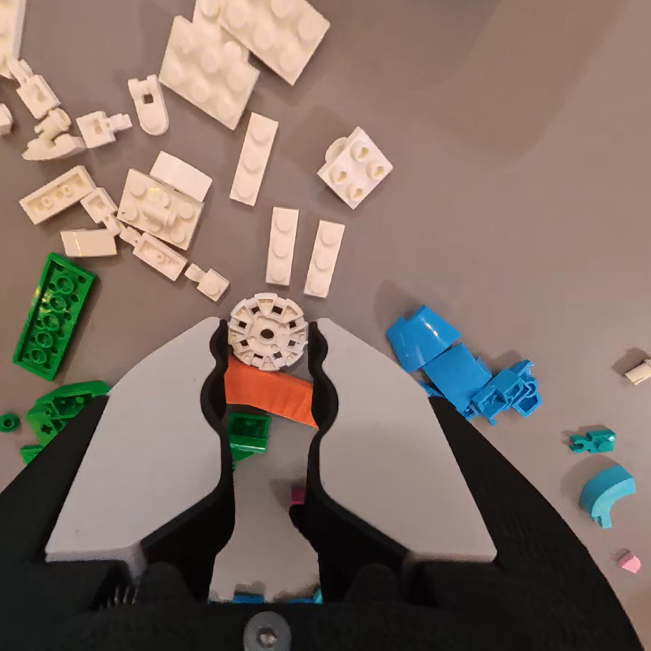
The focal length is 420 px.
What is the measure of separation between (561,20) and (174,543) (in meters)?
0.152

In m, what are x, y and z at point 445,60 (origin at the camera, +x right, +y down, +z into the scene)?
(0.030, -0.071, 0.122)

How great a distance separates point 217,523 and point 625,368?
155 mm

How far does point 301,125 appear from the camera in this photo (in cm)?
12.5

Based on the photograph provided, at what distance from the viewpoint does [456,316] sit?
5.94 inches

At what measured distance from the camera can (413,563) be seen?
0.205ft

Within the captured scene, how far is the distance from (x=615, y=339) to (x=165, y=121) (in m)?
0.162

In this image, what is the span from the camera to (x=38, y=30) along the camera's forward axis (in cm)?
11.0

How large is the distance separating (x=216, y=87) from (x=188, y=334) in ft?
0.223

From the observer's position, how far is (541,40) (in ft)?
0.401

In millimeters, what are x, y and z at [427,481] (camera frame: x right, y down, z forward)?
(17, 28, 76)

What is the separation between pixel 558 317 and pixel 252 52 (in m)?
0.126

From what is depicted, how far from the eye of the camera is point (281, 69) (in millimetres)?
114

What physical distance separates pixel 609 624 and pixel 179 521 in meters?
0.061

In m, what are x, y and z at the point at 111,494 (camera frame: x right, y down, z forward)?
(-0.037, 0.029, 0.065)

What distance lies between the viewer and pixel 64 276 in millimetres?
131

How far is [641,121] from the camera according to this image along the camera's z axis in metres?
0.132

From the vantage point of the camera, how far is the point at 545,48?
4.85 inches
